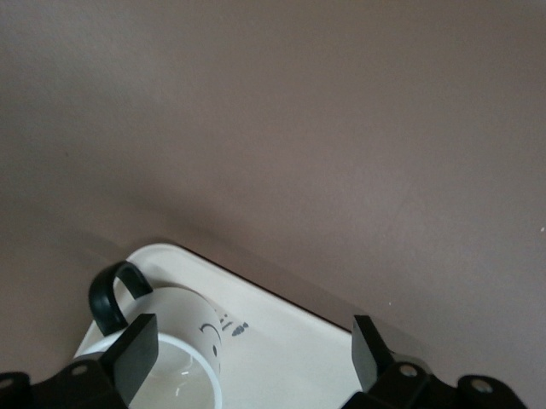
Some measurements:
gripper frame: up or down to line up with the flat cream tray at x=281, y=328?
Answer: down
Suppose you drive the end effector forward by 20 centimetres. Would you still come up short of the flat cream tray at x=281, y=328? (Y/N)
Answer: N
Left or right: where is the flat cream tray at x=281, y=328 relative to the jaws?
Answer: right
